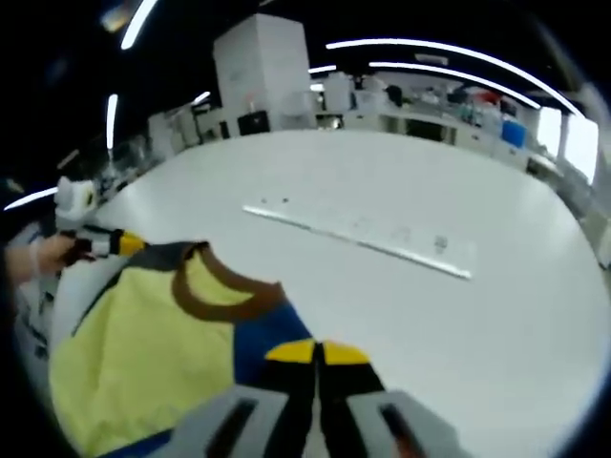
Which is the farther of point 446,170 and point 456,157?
point 456,157

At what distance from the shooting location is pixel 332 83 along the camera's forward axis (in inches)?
63.54

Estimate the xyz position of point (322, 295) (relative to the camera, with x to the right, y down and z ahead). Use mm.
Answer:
(6, 39, 152)

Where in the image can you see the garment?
[143,334]

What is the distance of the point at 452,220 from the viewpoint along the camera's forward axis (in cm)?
20.3

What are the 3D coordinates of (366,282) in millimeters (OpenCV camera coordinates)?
(42, 30, 156)

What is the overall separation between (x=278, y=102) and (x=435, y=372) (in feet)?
9.114

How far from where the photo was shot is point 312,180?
0.318 m

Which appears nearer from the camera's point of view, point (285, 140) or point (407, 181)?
point (407, 181)

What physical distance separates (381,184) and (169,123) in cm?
581.9

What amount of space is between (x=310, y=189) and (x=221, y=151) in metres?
0.693

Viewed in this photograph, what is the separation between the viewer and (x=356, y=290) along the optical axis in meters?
0.151

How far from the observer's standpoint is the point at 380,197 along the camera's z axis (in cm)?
25.5

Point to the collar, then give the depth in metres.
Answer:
[224,301], 0.148 metres

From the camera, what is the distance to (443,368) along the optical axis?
0.092 meters

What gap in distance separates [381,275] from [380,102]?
2.265 metres

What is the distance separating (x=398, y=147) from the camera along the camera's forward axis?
45.8 centimetres

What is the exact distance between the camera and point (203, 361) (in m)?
0.107

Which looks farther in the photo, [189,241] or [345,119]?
[345,119]

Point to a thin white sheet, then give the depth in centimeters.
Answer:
(363,234), 20.1 centimeters

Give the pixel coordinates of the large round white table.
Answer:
[496, 315]
